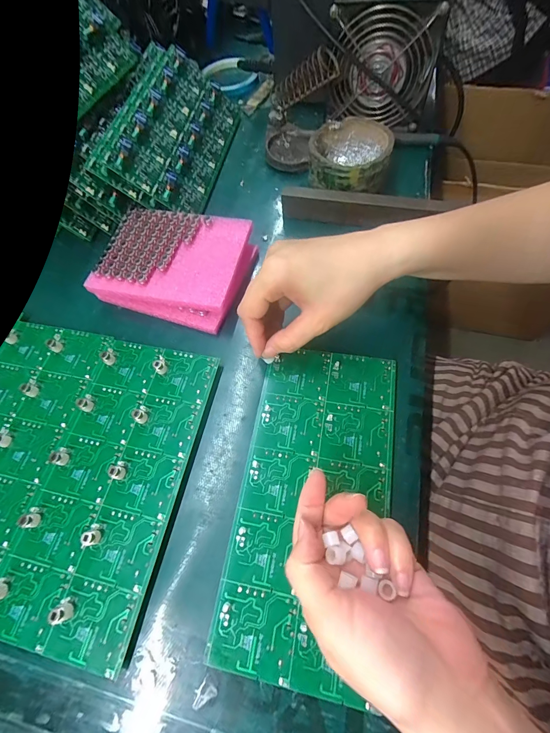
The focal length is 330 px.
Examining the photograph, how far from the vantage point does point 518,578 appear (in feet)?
0.778

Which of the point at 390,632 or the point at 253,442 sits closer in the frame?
the point at 390,632

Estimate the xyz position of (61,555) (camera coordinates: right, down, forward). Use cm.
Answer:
(-15.4, 13.6, 23.6)

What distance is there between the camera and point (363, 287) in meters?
0.233

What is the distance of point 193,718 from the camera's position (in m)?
0.200

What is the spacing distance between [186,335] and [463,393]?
32.4 cm

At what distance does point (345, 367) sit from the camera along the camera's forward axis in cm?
28.5

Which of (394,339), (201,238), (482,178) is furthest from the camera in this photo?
(482,178)

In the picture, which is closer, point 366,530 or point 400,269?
point 366,530

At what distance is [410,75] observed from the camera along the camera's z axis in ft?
1.261

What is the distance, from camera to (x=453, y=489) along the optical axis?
0.316m

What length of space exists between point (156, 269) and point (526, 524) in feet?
1.229

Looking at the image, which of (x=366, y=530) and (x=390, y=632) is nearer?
(x=390, y=632)

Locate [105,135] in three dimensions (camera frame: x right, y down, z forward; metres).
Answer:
(-0.178, -0.244, 0.347)

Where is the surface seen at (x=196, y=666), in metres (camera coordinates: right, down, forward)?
(-0.050, 0.192, 0.210)

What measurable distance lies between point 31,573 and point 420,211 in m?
0.454

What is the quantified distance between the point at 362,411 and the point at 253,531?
123 millimetres

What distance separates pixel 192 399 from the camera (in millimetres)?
283

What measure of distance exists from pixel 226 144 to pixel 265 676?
1.771ft

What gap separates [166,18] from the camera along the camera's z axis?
46.1 centimetres

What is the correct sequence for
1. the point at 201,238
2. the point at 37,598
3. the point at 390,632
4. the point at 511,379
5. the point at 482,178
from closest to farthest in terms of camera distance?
the point at 390,632, the point at 37,598, the point at 201,238, the point at 511,379, the point at 482,178

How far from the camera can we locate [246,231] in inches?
13.30

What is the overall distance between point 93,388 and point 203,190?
26.5 cm
